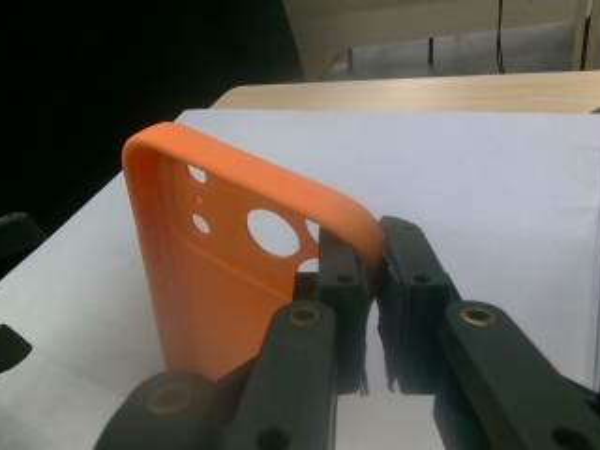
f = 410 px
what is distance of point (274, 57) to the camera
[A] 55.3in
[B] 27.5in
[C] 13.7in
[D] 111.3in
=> [A] 55.3in
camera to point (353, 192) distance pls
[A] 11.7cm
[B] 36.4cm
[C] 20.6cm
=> [B] 36.4cm
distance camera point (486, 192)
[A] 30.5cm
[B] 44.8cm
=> [A] 30.5cm
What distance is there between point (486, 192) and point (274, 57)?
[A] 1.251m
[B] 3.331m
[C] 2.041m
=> [A] 1.251m
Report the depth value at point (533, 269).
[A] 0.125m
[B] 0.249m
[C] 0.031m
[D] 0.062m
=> [B] 0.249m
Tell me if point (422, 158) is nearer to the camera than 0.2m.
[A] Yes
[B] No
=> [B] No
